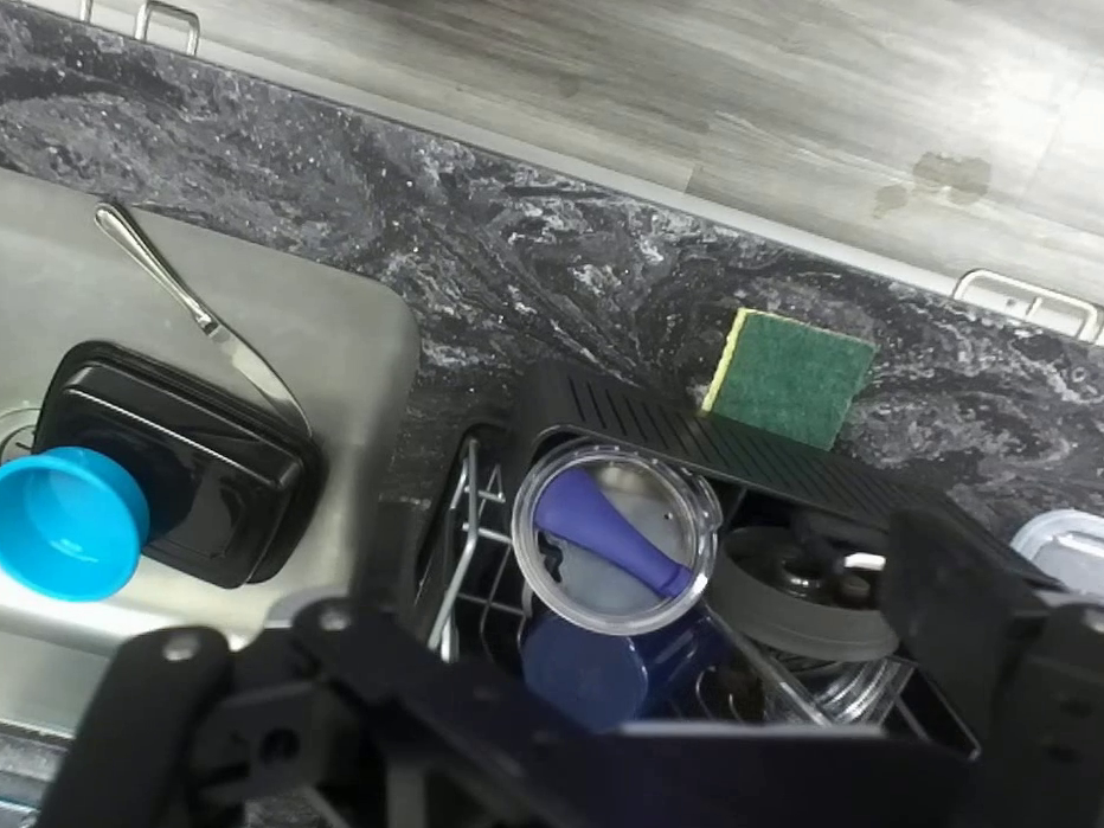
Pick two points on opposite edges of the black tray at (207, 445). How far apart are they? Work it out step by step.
Actual span ≈ 21.0 cm
Edge pixels: (43, 406), (303, 528)
Span in pixels = √((303 − 43)² + (528 − 406)²) = 287 px
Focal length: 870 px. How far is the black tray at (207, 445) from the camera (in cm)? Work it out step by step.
Depth = focal length × actual span / span in pixels = 870 × 21.0 / 287 = 63.7 cm
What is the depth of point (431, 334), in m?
0.51
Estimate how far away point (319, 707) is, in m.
0.11
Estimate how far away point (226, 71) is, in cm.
45.9
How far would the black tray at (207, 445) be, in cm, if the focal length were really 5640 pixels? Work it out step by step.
Depth = focal length × actual span / span in pixels = 5640 × 21.0 / 287 = 412.7 cm
